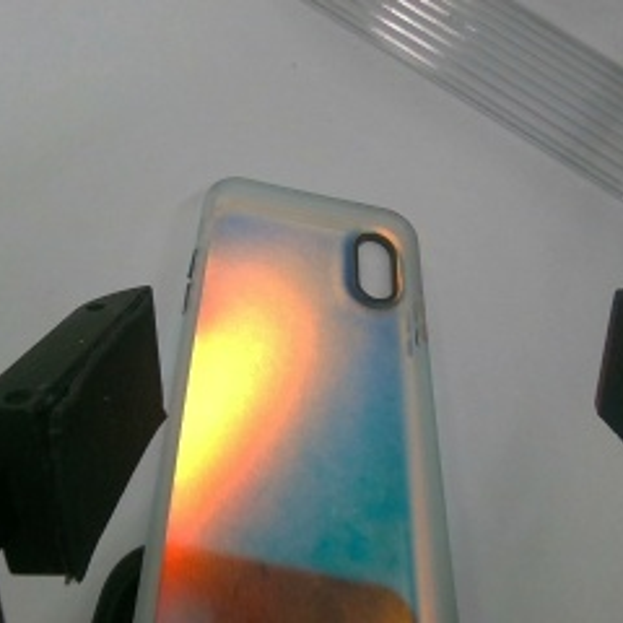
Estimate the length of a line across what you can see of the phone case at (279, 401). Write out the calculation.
Physical span ≈ 7.9 cm
Edges: (175, 401), (432, 401)
Span in pixels = 432 - 175 = 257 px
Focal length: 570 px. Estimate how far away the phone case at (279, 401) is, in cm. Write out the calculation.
Depth = focal length * physical span / span in pixels = 570 * 7.9 / 257 = 17.5 cm
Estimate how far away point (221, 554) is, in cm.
14.3
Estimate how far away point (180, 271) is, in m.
0.18
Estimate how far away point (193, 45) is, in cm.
22.7
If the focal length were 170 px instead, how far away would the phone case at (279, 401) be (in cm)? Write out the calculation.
Depth = focal length * physical span / span in pixels = 170 * 7.9 / 257 = 5.2 cm
